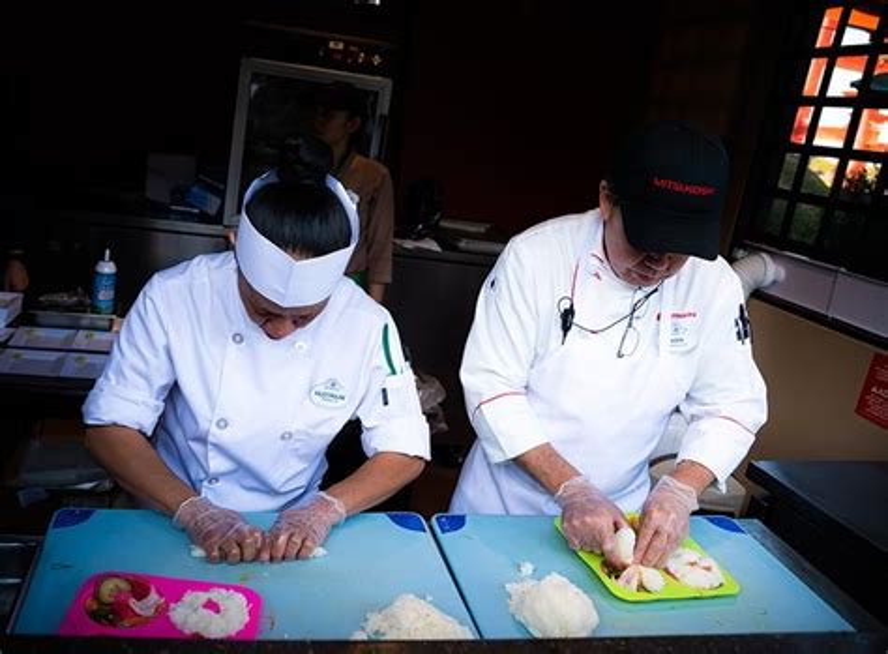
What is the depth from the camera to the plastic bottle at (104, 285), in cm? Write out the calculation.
Opposite edges: (106, 248), (102, 314)
Real span across the line of sight ≈ 26.2 cm
Apparent span = √((106 - 102)² + (314 - 248)²) = 66 px
Focal length ≈ 790 px
Depth = focal length · real span / apparent span = 790 · 26.2 / 66 = 313.6 cm
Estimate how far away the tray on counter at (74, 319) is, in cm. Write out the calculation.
Opposite edges: (30, 317), (119, 323)
Real span across the line of sight ≈ 33.9 cm
Apparent span = √((119 - 30)² + (323 - 317)²) = 89 px
Depth = focal length · real span / apparent span = 790 · 33.9 / 89 = 300.9 cm
